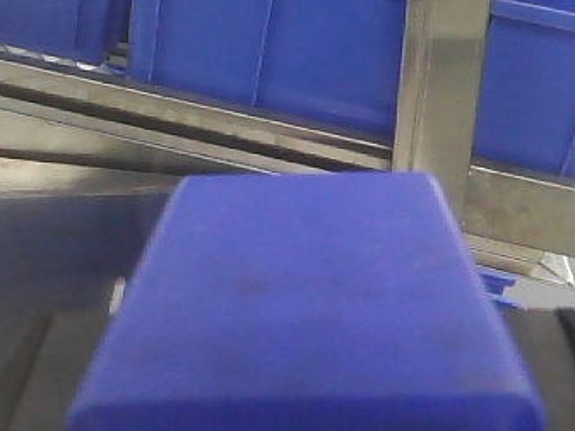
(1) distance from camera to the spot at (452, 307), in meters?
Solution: 0.087 m
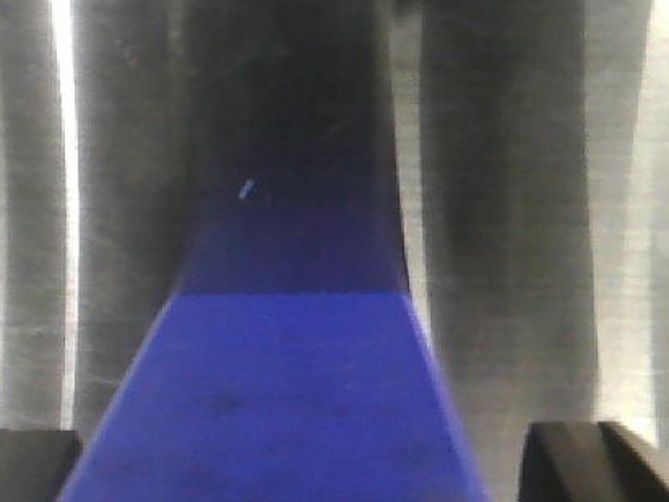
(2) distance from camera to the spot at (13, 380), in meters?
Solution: 0.144 m
